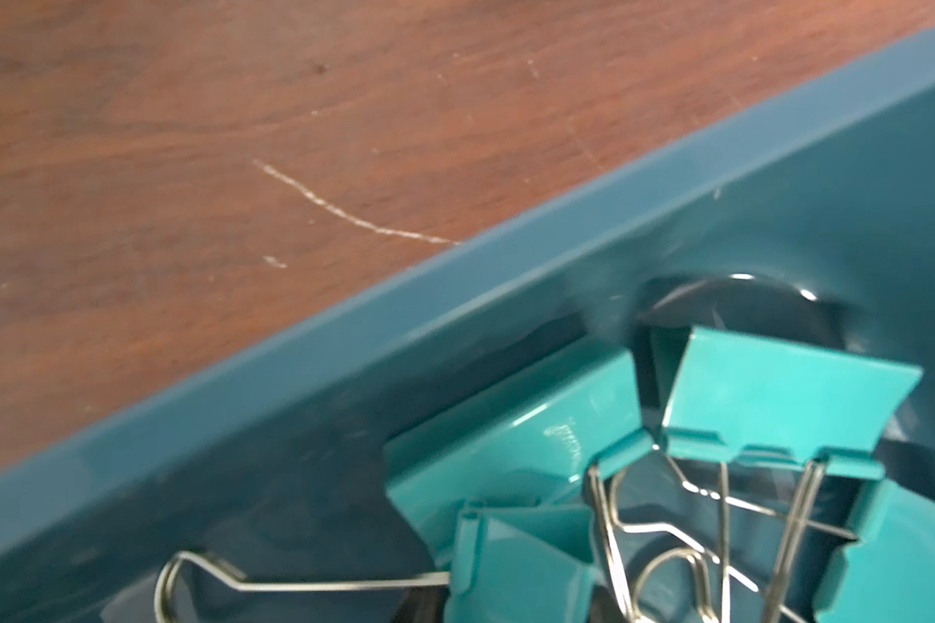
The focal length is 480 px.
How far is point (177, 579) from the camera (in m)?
0.093
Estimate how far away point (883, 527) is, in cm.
10.7
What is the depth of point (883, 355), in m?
0.117
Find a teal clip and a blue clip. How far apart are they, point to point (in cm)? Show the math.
Teal clip: at (906, 595), depth ≈ 10.5 cm
Blue clip: at (507, 449), depth ≈ 9.1 cm
Difference across the image ≈ 9.4 cm
Depth difference = 10.5 − 9.1 = 1.4 cm
Straight-line distance = √(difference across the image² + depth difference²) = √(9.4² + 1.4²) = 9.5 cm
